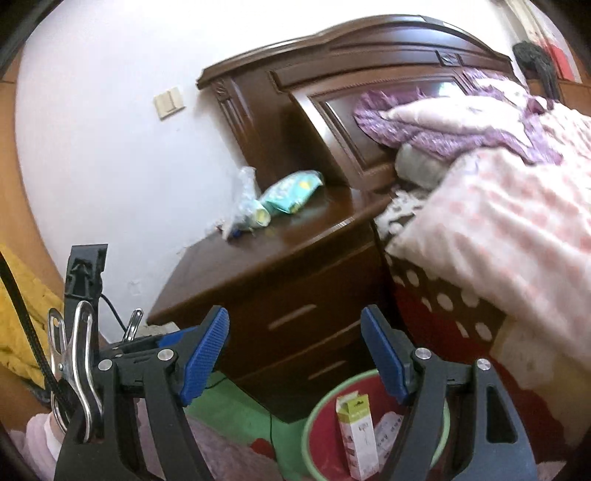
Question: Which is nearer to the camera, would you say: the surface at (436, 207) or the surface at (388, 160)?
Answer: The surface at (436, 207)

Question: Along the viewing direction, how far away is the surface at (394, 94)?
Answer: 0.46 m

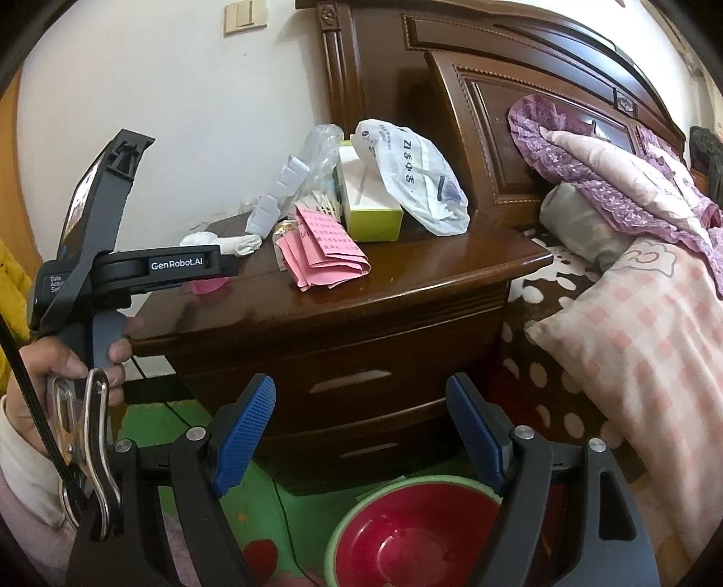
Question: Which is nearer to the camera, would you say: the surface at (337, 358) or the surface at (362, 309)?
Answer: The surface at (362, 309)

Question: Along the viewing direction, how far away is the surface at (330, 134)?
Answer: 0.33 m

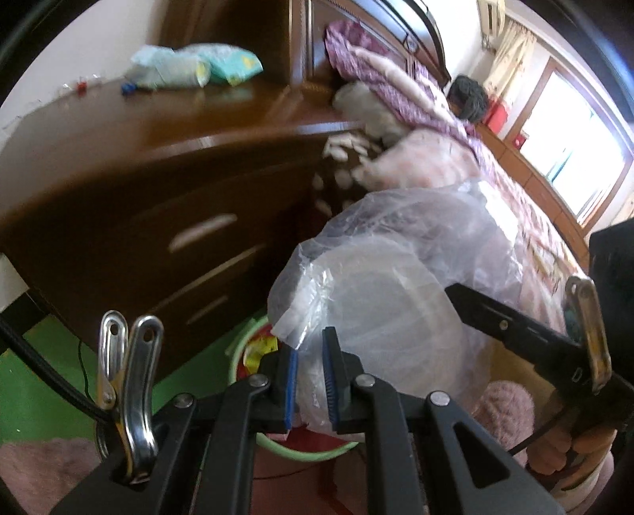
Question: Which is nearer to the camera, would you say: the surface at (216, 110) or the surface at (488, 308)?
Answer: The surface at (488, 308)

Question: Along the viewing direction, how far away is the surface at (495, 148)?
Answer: 1.65 m

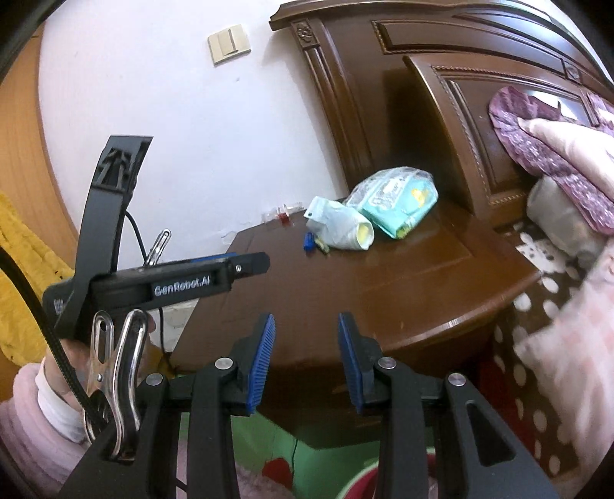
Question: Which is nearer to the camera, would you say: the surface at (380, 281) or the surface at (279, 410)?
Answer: The surface at (380, 281)

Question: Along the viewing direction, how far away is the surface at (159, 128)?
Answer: 0.43 m

